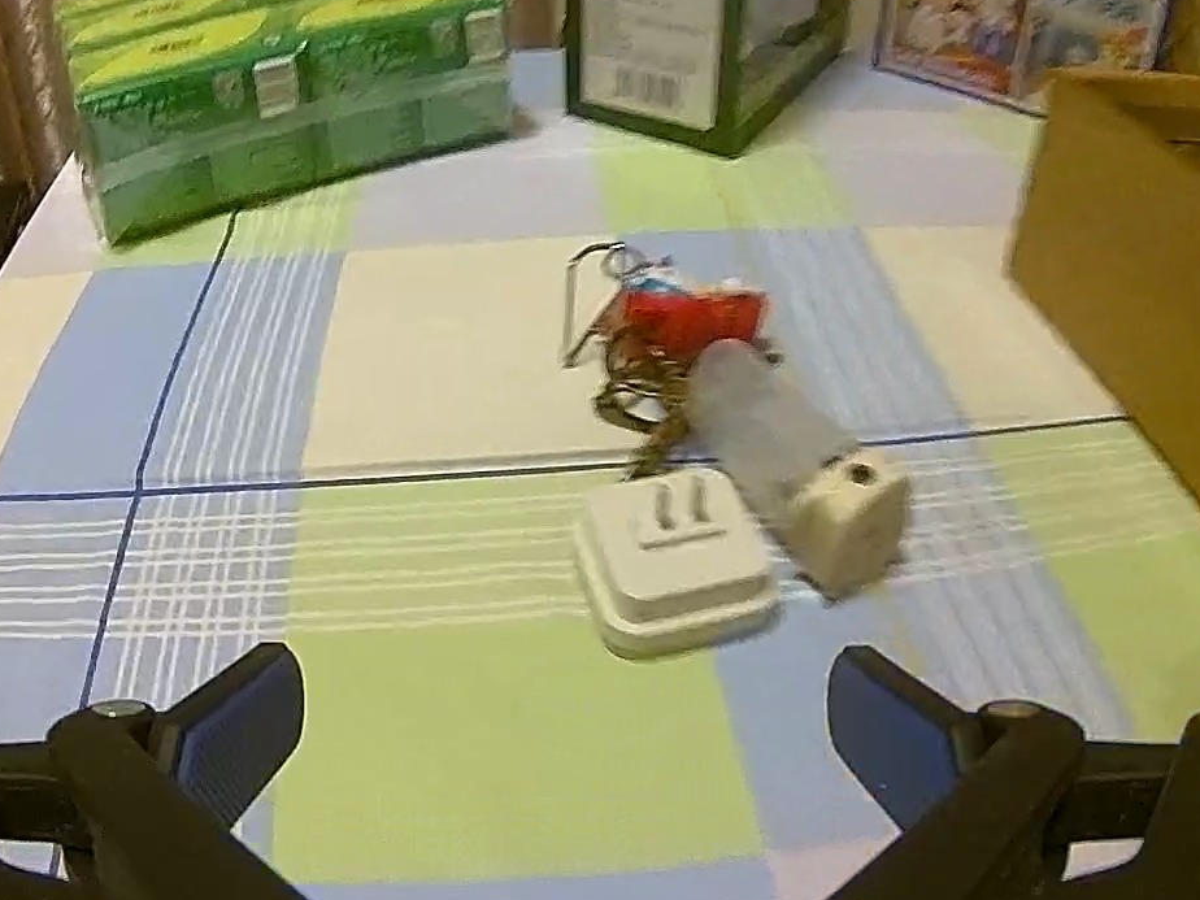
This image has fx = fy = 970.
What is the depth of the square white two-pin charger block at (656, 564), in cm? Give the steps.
Actual size ≈ 6.4 cm
Opposite edges: (582, 580), (765, 542)
Size in pixels = √((765 - 582)² + (580 - 542)²) = 187 px
Depth = focal length × actual size / size in pixels = 970 × 6.4 / 187 = 33.2 cm
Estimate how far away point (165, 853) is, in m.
0.068
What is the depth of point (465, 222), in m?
0.535
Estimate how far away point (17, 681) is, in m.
0.302
